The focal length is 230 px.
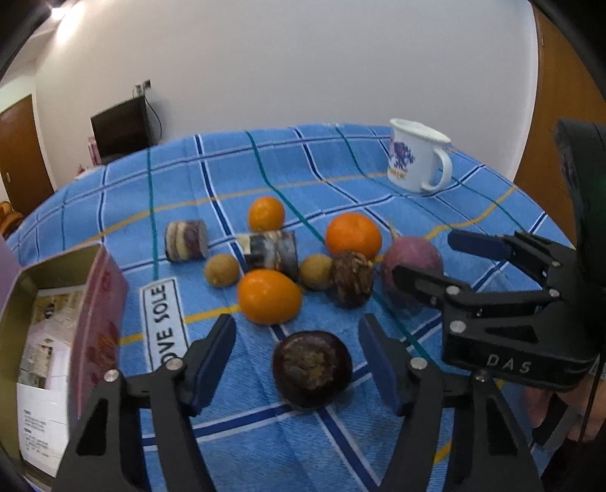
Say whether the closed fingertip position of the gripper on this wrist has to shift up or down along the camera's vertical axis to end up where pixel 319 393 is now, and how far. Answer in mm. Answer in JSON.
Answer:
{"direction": "down", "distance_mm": 31}

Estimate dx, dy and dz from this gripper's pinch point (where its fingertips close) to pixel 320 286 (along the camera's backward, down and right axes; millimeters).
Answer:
(-33, -15, 17)

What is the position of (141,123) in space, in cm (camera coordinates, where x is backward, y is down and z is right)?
(-111.9, -93.6, -106.6)

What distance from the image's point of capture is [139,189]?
0.24m

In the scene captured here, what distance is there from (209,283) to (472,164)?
475 millimetres

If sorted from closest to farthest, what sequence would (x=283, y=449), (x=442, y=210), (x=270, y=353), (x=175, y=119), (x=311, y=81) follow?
(x=283, y=449)
(x=270, y=353)
(x=442, y=210)
(x=311, y=81)
(x=175, y=119)

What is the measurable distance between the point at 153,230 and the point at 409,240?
9.67 inches

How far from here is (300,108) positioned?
106.2cm

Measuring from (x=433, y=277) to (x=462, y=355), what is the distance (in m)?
0.05

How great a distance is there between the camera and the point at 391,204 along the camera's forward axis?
0.861 ft

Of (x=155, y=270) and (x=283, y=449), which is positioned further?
(x=155, y=270)

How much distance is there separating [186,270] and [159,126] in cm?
168.8

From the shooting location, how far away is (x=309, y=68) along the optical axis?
89.4 cm

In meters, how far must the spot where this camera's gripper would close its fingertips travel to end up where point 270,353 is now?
0.03

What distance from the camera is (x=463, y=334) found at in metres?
0.07

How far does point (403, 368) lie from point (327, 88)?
1.28 metres

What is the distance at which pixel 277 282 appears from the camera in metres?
0.14

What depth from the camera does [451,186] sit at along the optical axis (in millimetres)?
316

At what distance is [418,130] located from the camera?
0.921 feet

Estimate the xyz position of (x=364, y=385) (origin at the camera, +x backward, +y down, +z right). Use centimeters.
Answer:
(-11.9, 7.5, 4.0)

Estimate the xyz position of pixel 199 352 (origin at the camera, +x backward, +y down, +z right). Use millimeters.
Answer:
(-81, 37, -39)

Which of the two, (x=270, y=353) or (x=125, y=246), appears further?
(x=125, y=246)

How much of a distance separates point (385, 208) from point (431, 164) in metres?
0.12

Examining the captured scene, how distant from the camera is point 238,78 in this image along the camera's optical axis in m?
0.99

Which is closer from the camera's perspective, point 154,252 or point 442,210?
point 154,252

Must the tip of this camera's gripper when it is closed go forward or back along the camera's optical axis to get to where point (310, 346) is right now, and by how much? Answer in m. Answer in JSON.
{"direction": "back", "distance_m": 0.019}

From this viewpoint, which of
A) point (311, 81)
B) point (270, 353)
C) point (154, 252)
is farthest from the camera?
point (311, 81)
